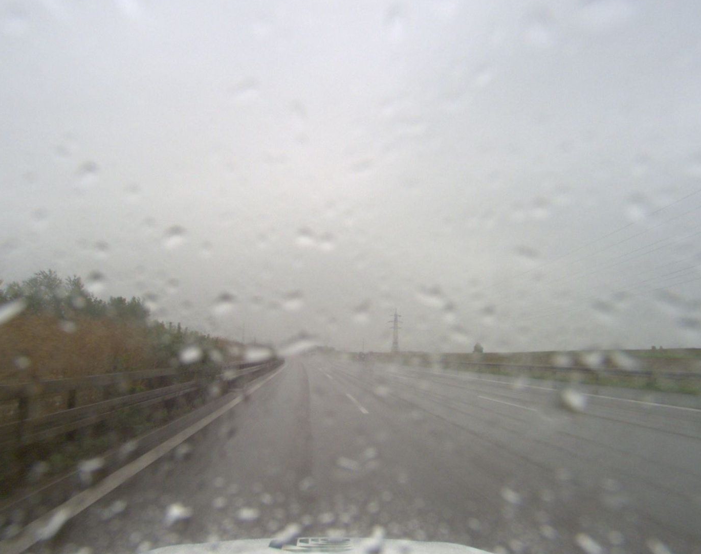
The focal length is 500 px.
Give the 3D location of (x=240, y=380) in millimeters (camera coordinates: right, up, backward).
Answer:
(-5741, -5277, -24506)

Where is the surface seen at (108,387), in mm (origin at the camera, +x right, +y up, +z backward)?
(-4499, -2009, -8574)

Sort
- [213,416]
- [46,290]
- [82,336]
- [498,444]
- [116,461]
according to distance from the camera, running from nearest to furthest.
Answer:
[116,461] → [498,444] → [82,336] → [213,416] → [46,290]

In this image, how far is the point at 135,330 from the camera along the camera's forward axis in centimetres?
1218

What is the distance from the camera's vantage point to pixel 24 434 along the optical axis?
5.20m

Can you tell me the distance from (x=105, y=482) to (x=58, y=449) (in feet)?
4.96

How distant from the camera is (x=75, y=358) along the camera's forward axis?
7625mm

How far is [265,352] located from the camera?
137ft

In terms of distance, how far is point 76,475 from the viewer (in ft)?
17.6

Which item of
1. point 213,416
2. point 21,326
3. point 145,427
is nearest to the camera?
point 21,326

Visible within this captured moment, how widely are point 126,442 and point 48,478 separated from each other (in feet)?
7.19

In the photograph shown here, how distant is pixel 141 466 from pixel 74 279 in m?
64.8

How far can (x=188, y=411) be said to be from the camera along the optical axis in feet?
38.1

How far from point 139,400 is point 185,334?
3.65 m

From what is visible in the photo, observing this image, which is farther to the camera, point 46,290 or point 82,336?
point 46,290

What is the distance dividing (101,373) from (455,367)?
1596 inches

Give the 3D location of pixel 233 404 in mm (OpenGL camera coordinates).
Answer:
(-3624, -3858, -14442)

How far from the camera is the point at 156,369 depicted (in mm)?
12460

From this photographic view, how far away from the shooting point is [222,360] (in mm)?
17101

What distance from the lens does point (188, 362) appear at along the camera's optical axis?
13.8 m

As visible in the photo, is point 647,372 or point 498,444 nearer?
point 498,444

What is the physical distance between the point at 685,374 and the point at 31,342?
21378 millimetres

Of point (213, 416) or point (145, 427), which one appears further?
point (213, 416)
